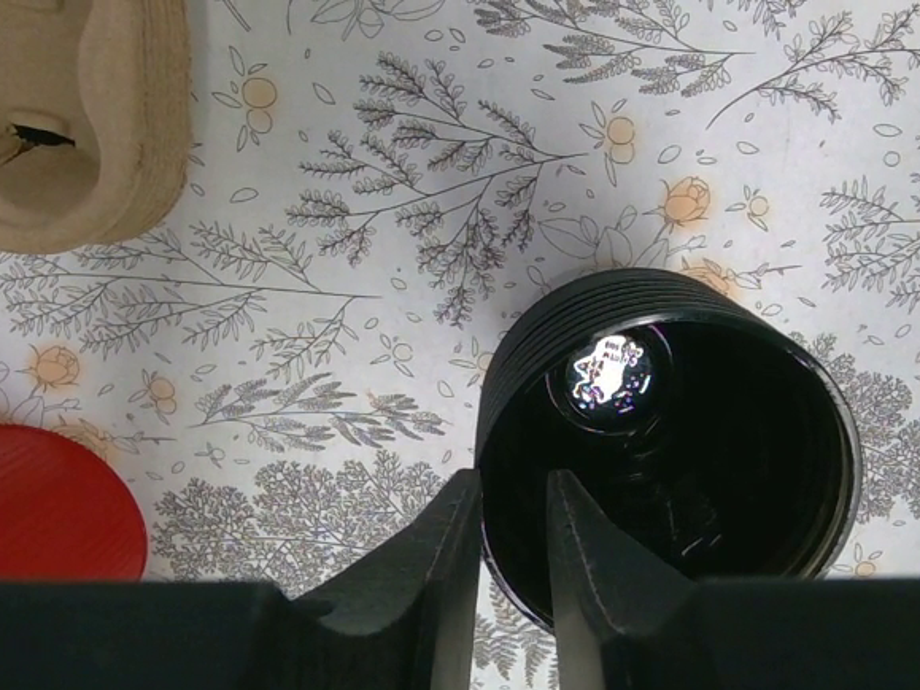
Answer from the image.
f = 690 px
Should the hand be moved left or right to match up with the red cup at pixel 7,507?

left

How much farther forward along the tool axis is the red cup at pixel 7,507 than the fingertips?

4.7 cm

